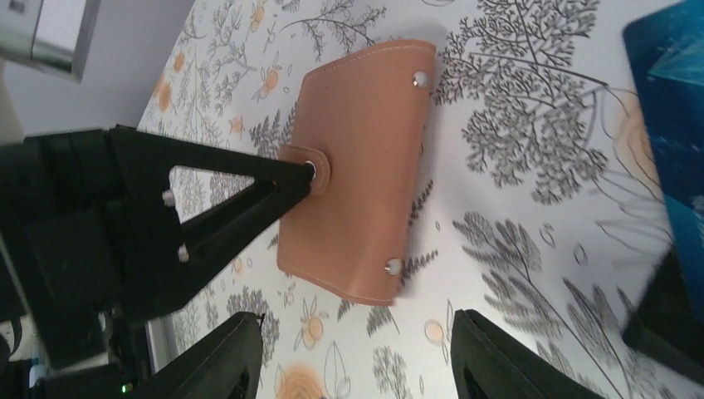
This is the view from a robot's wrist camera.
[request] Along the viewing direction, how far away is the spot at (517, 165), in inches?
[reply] 4.8 inches
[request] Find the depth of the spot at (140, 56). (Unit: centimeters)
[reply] 38.3 centimeters
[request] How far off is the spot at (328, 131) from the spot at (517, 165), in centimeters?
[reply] 8.5 centimeters
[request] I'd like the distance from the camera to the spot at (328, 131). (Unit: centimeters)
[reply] 16.9 centimeters
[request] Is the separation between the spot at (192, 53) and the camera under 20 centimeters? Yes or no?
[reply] no
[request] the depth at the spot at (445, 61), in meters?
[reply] 0.145 meters
